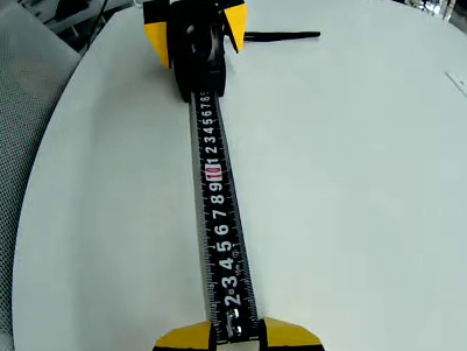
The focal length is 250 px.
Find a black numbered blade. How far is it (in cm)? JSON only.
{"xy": [234, 320], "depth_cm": 11.6}
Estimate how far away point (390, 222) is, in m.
0.147
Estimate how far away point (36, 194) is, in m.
0.171
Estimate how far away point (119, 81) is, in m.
0.236
